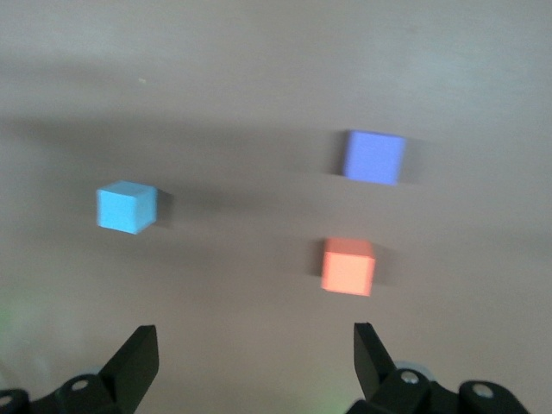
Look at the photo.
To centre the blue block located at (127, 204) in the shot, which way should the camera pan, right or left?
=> left
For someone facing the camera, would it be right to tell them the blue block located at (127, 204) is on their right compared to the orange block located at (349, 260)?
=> yes
